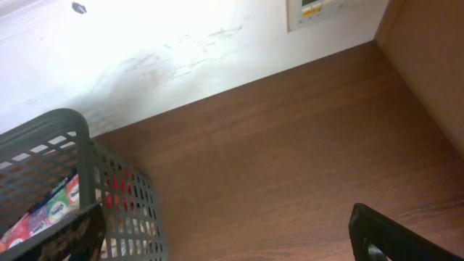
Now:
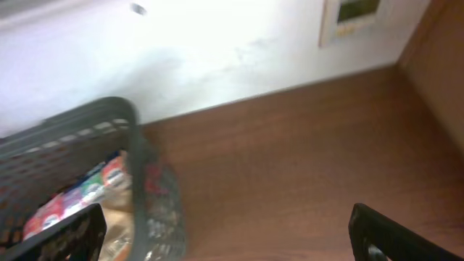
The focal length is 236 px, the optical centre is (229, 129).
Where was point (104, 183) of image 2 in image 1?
[68, 201]
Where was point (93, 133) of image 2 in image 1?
[49, 149]
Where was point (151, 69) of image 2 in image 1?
[110, 72]
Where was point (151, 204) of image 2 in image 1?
[112, 221]
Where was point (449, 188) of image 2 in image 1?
[433, 168]
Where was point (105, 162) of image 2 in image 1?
[68, 177]
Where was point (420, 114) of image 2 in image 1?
[400, 92]
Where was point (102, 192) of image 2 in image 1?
[66, 210]
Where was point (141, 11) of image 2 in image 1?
[82, 11]
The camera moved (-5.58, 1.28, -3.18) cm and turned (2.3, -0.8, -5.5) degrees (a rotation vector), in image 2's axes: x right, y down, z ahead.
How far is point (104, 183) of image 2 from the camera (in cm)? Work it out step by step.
Match in image 1: (68, 201)
Lens distortion: small
With the camera's turn undone = (68, 201) rotated by (-2.3, 0.8, 5.5) degrees = (64, 195)
Shift in x = 64 − 104 = -40 px
Pixels from centre = 64 − 229 = -165 px
Depth = (focal length × move right − pixels from centre × move ahead) / shift = (236 × (-5.58) − (-165) × (-3.18)) / (-40) = (-1316.88 − 524.7) / (-40) = -1841.58 / (-40) = 46.0 cm
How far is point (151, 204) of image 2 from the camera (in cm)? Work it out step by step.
Match in image 1: (112, 221)
Lens distortion: small
With the camera's turn undone = (112, 221) rotated by (-2.3, 0.8, 5.5) degrees = (106, 220)
Shift in x = 106 − 151 = -45 px
Pixels from centre = 106 − 229 = -123 px
Depth = (focal length × move right − pixels from centre × move ahead) / shift = (236 × (-5.58) − (-123) × (-3.18)) / (-45) = (-1316.88 − 391.14) / (-45) = -1708.02 / (-45) = 38.0 cm
